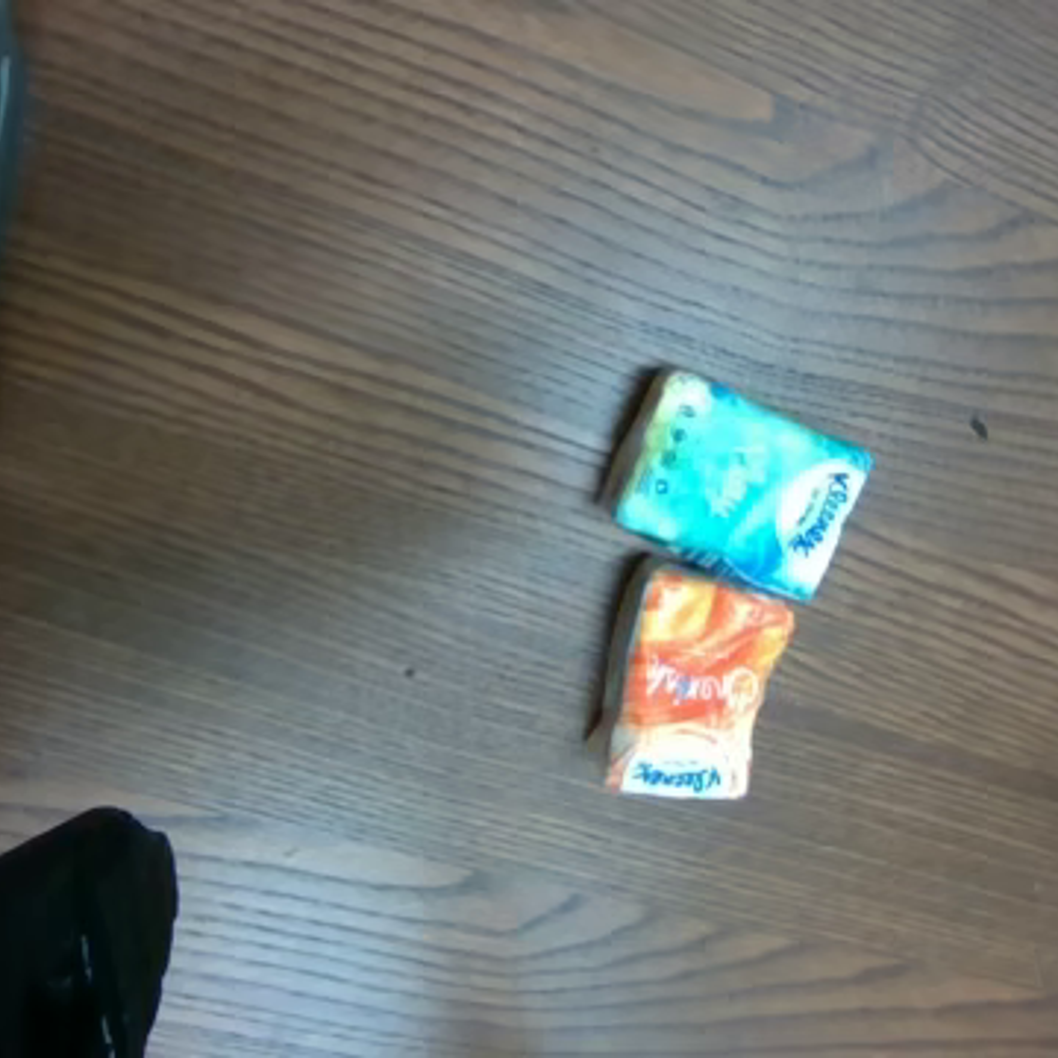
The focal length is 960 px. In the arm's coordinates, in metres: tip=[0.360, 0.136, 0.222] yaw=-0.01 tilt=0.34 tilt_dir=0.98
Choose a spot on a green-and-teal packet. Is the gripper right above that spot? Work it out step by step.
Green-and-teal packet: pixel (733, 486)
Going straight down, the gripper lands at: (479, 516)
Error right in the picture ≈ 0.078 m
Error up in the picture ≈ 0.013 m
Picture right, in the arm's axes = (cos(yaw), sin(yaw)) = (cos(-0.01), sin(-0.01)) = (1.000, -0.010)
Picture up, in the arm's axes = (-sin(yaw), cos(yaw)) = (0.010, 1.000)
Move = error right · picture right + error up · picture up = 0.078 · (1.000, -0.010) + 0.013 · (0.010, 1.000) = (0.078, 0.012) m
New position = tip + move = (0.360, 0.136) + (0.078, 0.012) = (0.438, 0.148) m
Length of the move = √(0.078² + 0.012²) = 0.079 m
Lined up (within 0.02 m)? 0.079 ≥ 0.02, so no
